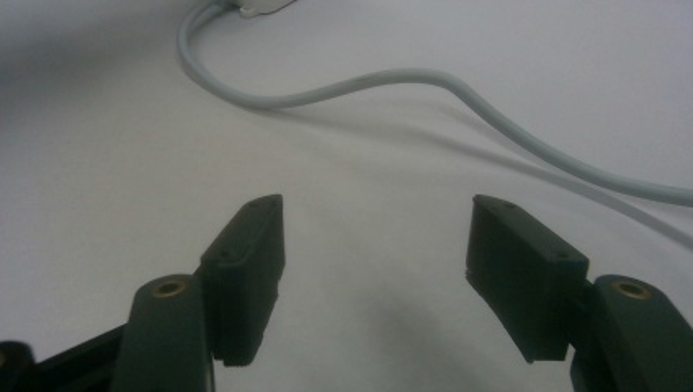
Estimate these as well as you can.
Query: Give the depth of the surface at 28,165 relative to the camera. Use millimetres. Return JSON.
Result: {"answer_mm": 195}
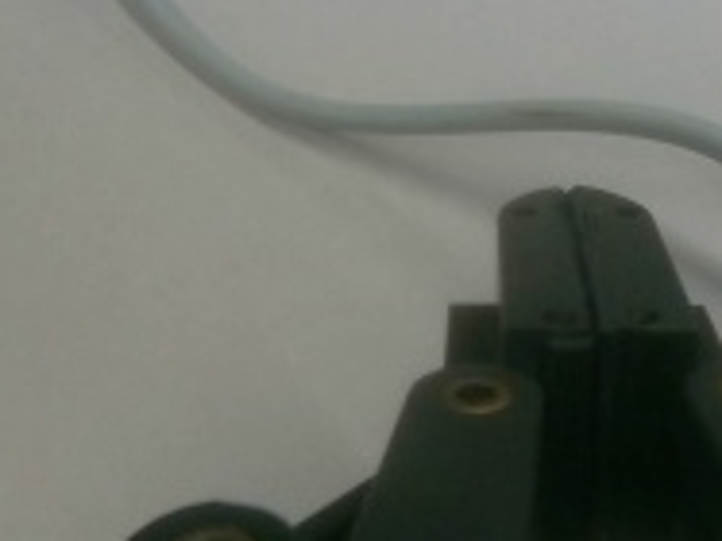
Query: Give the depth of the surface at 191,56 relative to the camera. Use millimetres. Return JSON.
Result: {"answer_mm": 225}
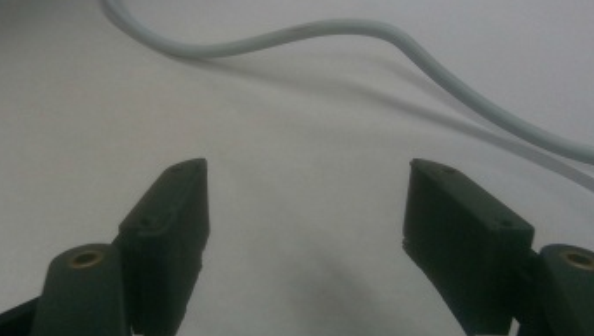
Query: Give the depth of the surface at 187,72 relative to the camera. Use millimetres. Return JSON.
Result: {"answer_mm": 202}
